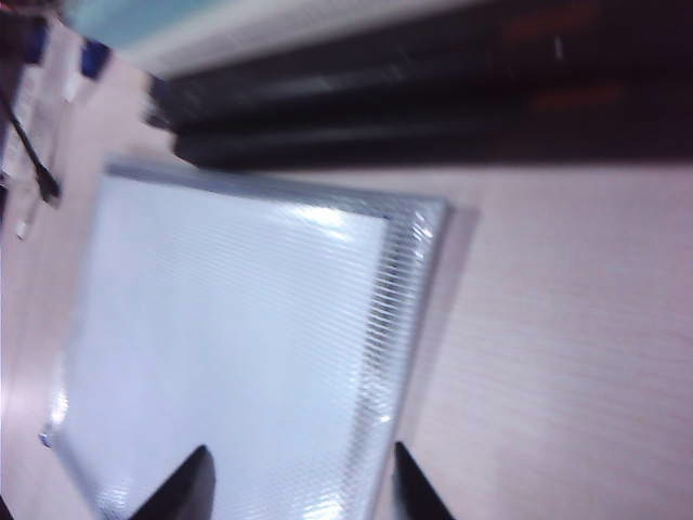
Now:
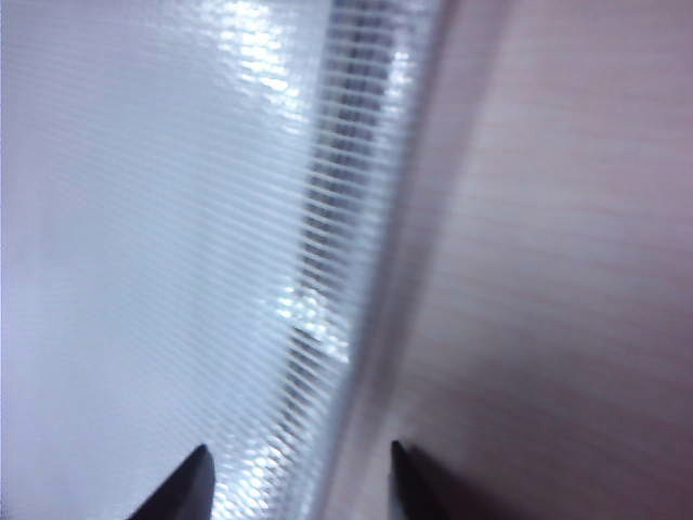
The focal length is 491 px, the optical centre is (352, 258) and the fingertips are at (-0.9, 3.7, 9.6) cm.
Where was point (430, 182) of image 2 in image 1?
[435, 314]
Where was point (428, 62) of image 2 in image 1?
[433, 254]
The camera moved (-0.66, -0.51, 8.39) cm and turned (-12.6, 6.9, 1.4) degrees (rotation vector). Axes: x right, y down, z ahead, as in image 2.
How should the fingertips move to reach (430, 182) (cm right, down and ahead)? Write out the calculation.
Match in image 1: (435, 314)
Lens distortion: small
With the camera's turn undone = (435, 314) rotated by (12.6, -6.9, -1.4) degrees = (375, 204)
Parallax in x = 375 − 430 = -55 px
Pixels from centre = 375 − 352 = 23 px
Depth = (focal length × move right − pixels from centre × move ahead) ÷ parallax = (491 × (-0.66) − 23 × 8.39) ÷ (-55) = (-324.06 − 192.97) ÷ (-55) = -517.03 ÷ (-55) = 9.4 cm
Right of the camera = (x − centre x) × depth ÷ focal length = (430 − 352) × 9.4 ÷ 491 = 1.5 cm
Down from the camera = (y − centre y) × depth ÷ focal length = (182 − 258) × 9.4 ÷ 491 = -1.5 cm
From the fingertips = (right, down, depth) − fingertips = (1.5, -1.5, 9.4) − (-0.9, 3.7, 9.6) = (2.4, -5.2, -0.2) cm
Between the fingers? no
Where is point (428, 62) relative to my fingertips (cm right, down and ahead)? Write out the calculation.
Match in image 1: (433, 254)
Lens distortion: small
With the camera's turn undone = (433, 254) rotated by (12.6, -6.9, -1.4) degrees = (373, 143)
Parallax in y = 143 − 62 = 81 px
Pixels from centre = 143 − 258 = -115 px
Depth = (focal length × move down − pixels from centre × move ahead) ÷ parallax = (491 × (-0.51) − (-115) × 8.39) ÷ 81 = (-250.41 − (-964.85)) ÷ 81 = 714.44 ÷ 81 = 8.8 cm
Right of the camera = (x − centre x) × depth ÷ focal length = (428 − 352) × 8.8 ÷ 491 = 1.4 cm
Down from the camera = (y − centre y) × depth ÷ focal length = (62 − 258) × 8.8 ÷ 491 = -3.5 cm
From the fingertips = (right, down, depth) − fingertips = (1.4, -3.5, 8.8) − (-0.9, 3.7, 9.6) = (2.3, -7.2, -0.8) cm
Between the fingers? no
